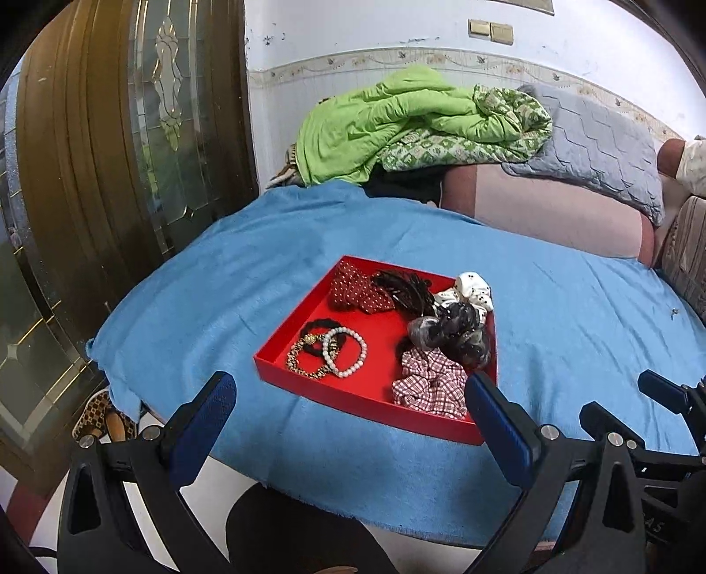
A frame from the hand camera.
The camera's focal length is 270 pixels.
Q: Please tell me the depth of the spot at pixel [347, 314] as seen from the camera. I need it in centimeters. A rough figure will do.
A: ~36 cm
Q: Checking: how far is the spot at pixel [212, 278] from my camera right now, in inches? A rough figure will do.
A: ~17 in
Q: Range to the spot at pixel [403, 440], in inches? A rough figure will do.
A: ~9 in
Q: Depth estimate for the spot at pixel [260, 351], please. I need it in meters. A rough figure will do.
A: ~0.26 m
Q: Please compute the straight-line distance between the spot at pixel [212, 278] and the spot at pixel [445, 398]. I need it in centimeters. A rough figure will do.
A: ~41 cm
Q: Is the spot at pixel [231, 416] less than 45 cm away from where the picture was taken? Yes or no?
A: yes
